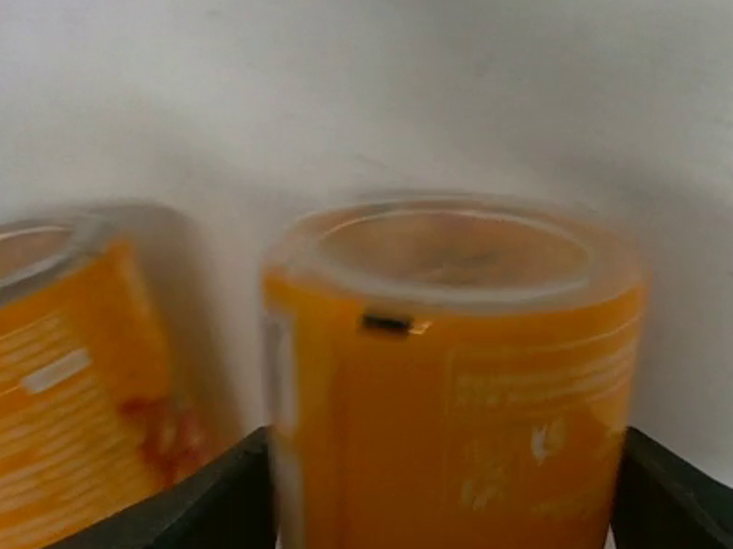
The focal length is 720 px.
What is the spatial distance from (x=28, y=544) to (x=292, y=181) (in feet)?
0.317

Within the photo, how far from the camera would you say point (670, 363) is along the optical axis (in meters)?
0.150

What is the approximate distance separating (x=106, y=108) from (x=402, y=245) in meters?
0.104

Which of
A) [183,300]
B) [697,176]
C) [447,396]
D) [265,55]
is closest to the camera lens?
[447,396]

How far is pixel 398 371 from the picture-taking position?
0.314 feet

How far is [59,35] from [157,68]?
0.101ft

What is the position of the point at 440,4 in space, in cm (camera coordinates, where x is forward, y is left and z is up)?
(15.8, -1.6, 5.8)

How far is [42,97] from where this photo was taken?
205mm

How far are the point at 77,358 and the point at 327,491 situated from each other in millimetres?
63

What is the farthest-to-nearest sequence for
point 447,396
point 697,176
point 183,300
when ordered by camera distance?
point 183,300 > point 697,176 > point 447,396

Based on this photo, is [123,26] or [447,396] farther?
[123,26]

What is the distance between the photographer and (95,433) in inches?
5.78

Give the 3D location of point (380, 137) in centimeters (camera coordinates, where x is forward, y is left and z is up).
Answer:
(16.8, -0.4, 3.1)

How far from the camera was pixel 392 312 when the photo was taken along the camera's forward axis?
0.096 m

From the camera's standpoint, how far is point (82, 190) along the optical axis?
0.205 metres

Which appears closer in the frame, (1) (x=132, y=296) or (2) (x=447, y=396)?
(2) (x=447, y=396)

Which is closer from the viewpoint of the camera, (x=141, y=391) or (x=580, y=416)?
(x=580, y=416)

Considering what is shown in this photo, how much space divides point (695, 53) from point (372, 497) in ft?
0.349

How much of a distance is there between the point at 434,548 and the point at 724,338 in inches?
3.30

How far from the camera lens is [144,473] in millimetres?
154

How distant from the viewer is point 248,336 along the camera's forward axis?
192 millimetres

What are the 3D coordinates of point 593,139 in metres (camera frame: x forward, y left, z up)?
(0.150, -0.048, 0.029)

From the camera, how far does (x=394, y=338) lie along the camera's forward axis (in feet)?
0.312
